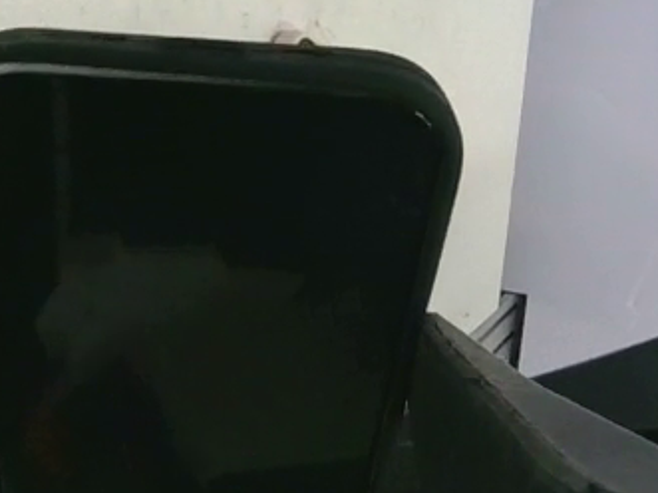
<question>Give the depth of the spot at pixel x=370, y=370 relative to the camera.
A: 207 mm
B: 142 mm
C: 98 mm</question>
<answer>B</answer>
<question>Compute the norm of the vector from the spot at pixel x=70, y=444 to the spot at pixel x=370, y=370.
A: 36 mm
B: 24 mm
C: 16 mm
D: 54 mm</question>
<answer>D</answer>
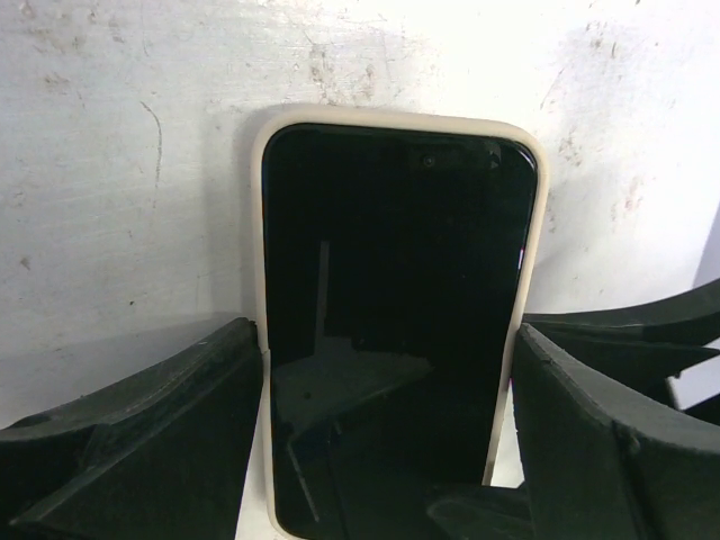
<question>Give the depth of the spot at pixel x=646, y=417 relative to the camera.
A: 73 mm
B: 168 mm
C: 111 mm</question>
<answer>A</answer>
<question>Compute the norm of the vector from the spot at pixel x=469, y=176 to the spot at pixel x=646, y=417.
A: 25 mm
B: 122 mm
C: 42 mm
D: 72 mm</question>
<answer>D</answer>
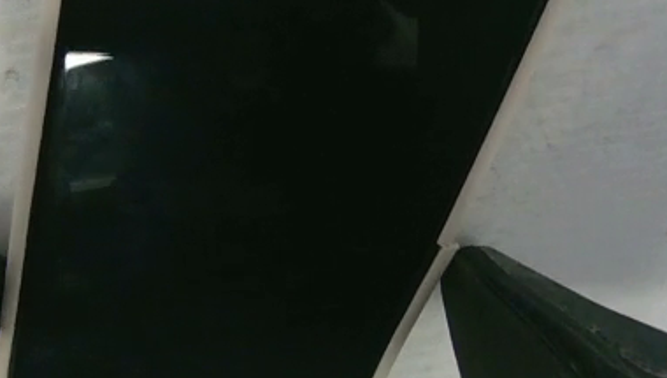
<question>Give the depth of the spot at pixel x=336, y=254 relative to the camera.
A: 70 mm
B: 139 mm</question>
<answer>B</answer>
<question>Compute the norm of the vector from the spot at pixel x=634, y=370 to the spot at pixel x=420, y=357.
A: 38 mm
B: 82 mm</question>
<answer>B</answer>
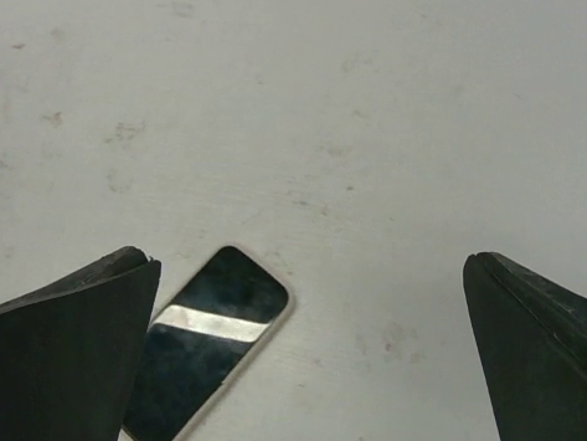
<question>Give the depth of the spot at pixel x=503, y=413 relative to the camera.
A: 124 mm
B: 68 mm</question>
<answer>A</answer>
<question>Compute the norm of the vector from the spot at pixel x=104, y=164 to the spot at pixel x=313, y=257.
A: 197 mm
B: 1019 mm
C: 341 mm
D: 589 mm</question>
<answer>A</answer>
